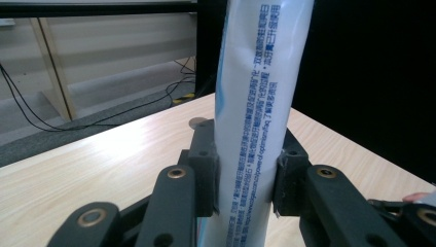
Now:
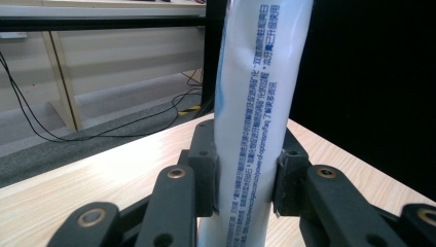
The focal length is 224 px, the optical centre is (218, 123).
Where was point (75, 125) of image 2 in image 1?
[69, 114]
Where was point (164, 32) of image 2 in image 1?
[155, 19]
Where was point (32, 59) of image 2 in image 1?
[22, 47]
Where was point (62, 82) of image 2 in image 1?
[54, 71]
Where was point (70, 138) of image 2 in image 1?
[65, 127]
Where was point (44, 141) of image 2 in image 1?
[39, 131]
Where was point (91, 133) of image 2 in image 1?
[85, 122]
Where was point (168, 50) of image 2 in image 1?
[160, 38]
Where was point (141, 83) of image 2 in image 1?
[134, 72]
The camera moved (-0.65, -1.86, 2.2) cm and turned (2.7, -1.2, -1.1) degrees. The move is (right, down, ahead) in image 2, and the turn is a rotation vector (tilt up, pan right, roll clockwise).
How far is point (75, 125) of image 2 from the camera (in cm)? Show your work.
In image 1: (69, 114)
Lens distortion: small
With the camera's turn undone = (69, 114) rotated by (-2.7, 1.2, 1.1) degrees = (76, 122)
Parallax in y = 122 - 125 = -3 px, too small to triangulate
Depth by eye: about 145.7 cm
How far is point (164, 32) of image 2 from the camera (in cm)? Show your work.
In image 1: (155, 19)
Lens distortion: small
With the camera's turn undone = (155, 19) rotated by (-2.7, 1.2, 1.1) degrees = (163, 31)
Parallax in x = 163 - 164 = -1 px, too small to triangulate
Depth by eye: about 157.2 cm
